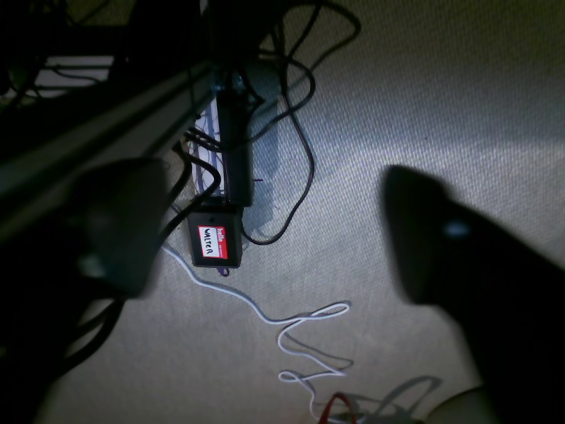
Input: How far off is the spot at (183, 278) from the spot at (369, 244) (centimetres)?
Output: Measured in 3D, the distance from the spot at (369, 244) to the spot at (183, 278) is 39.1 cm.
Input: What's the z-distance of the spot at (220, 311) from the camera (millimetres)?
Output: From where the picture was taken, the spot at (220, 311) is about 724 mm away.
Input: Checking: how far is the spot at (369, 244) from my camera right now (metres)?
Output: The spot at (369, 244) has a depth from the camera of 0.655 m.
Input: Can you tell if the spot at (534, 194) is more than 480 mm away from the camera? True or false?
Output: True.
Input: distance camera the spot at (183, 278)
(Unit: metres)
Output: In this image, the depth of the spot at (183, 278) is roughly 0.673 m.
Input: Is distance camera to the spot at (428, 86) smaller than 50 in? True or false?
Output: True.
